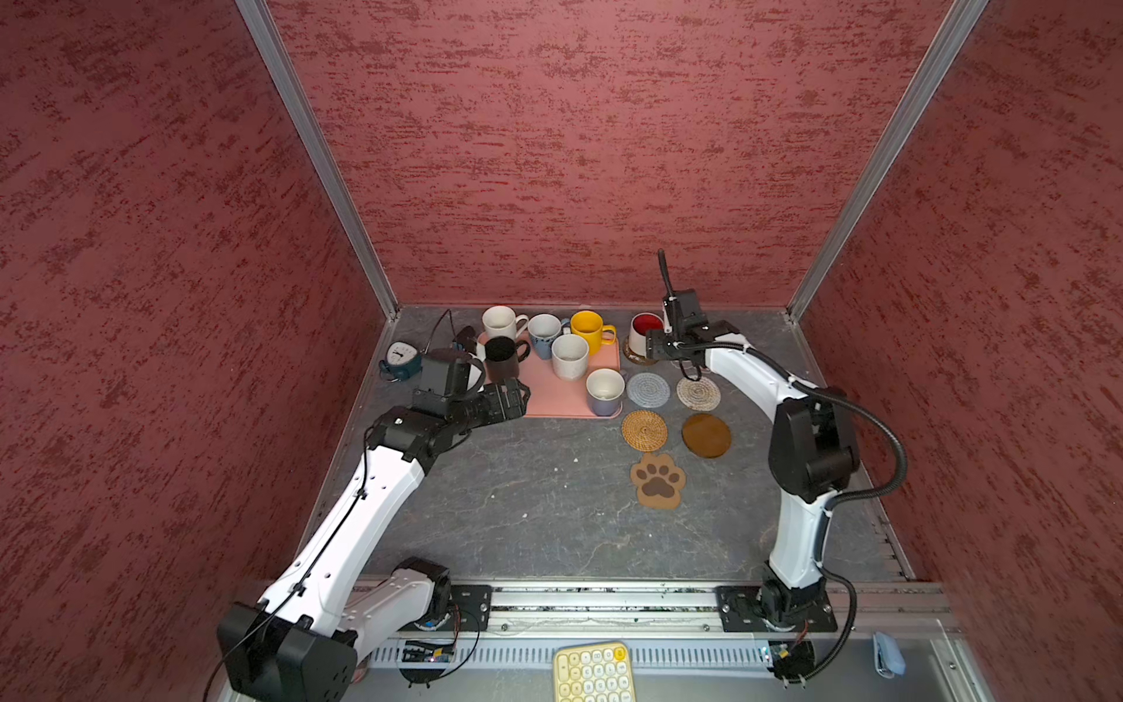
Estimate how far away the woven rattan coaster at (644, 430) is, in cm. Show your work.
Physical size ≈ 10.4 cm
Opposite edges: (629, 445), (659, 415)
Apparent size = √((659 − 629)² + (445 − 415)²) = 42 px
Focal length ≈ 420 px
Distance = focal length × physical size / apparent size = 420 × 10.4 / 42 = 104.0 cm
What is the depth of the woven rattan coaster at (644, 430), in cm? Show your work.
Physical size ≈ 10.0 cm
Opposite edges: (628, 415), (660, 446)
Apparent size = √((660 − 628)² + (446 − 415)²) = 45 px
Distance = focal length × physical size / apparent size = 420 × 10.0 / 45 = 93.3 cm
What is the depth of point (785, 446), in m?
0.541
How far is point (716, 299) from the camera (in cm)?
124.9
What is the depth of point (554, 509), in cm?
87.8
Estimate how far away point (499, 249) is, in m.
1.113
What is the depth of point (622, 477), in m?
0.922
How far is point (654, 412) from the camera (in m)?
1.014
